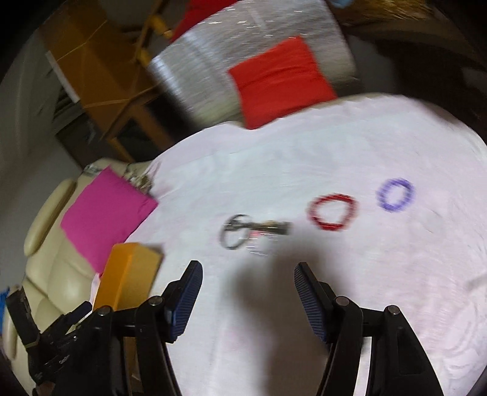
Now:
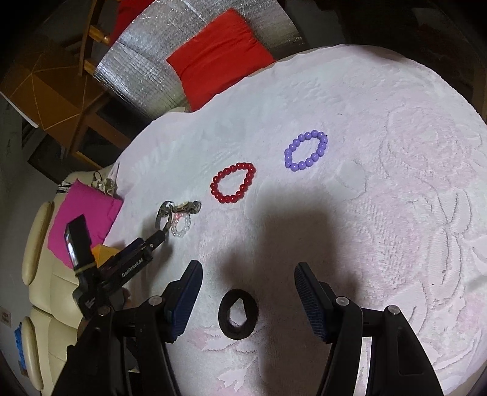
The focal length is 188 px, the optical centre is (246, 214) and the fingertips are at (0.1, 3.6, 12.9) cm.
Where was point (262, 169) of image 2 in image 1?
[361, 205]
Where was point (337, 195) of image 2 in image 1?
[423, 237]
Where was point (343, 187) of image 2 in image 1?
[427, 230]
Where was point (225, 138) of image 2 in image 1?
[310, 164]
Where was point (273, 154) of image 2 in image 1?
[368, 192]
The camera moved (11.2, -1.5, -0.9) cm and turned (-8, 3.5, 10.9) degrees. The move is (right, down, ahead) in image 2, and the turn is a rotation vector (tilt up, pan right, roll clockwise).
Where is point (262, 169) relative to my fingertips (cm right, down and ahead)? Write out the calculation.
In image 1: (361, 205)
Lens distortion: too large to triangulate
Estimated depth ~ 23.2 cm
Right of the camera = (x - centre x) * depth / focal length = (262 - 246) * 23.2 / 188 = 2.0 cm
Down from the camera = (y - centre y) * depth / focal length = (169 - 214) * 23.2 / 188 = -5.6 cm
From the fingertips = (right, down, depth) - fingertips = (2.0, -5.6, 23.2) - (0.1, 3.6, 12.9) = (1.9, -9.2, 10.3) cm
Is that point where the fingertips would close? no
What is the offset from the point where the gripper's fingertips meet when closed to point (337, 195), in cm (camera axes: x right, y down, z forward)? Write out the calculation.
In image 1: (423, 237)
Lens distortion: too large to triangulate
Estimated depth ~ 16.5 cm
Right of the camera ~ 8.7 cm
Down from the camera ~ -1.8 cm
From the fingertips = (right, down, depth) - fingertips = (8.7, -1.8, 16.5) - (0.1, 3.6, 12.9) = (8.6, -5.4, 3.6) cm
Is that point where the fingertips would close? no
